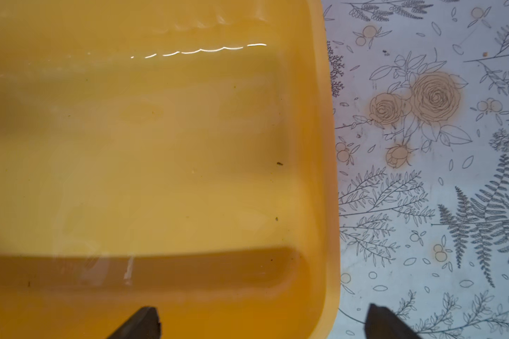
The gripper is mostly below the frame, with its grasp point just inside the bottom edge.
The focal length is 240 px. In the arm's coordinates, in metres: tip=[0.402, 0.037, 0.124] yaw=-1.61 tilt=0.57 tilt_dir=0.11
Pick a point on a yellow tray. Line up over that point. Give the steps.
Yellow tray: at (132, 159)
Going straight down, the gripper lands at: (273, 265)
Error right in the image ≈ -0.135 m
Error up in the image ≈ 0.088 m
Image right, in the arm's axes = (cos(yaw), sin(yaw)) = (cos(-1.61), sin(-1.61)) = (-0.039, -0.999)
Image up, in the arm's axes = (-sin(yaw), cos(yaw)) = (0.999, -0.039)
Move = error right · image right + error up · image up = -0.135 · (-0.039, -0.999) + 0.088 · (0.999, -0.039) = (0.093, 0.131) m
Goal = tip + move = (0.402, 0.037) + (0.093, 0.131) = (0.495, 0.168) m
Distance to move = √(0.093² + 0.131²) = 0.161 m
Lined up to begin with (within 0.02 m)? 0.161 ≥ 0.02, so no
